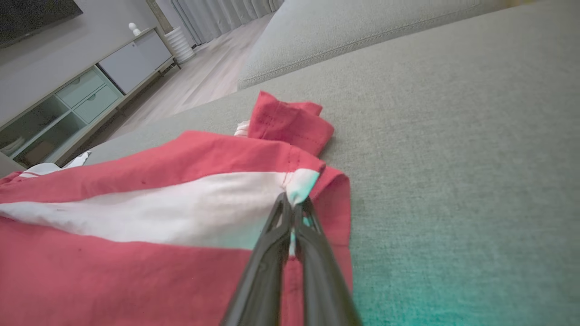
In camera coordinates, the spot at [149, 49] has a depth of 231cm.
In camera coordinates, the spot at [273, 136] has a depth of 15cm.
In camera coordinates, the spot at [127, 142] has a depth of 36cm.
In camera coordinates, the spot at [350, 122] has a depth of 17cm.
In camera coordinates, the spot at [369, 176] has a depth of 13cm.
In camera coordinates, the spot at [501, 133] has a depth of 12cm.
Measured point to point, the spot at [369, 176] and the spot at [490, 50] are 16cm apart.
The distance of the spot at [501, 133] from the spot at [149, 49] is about 306cm.
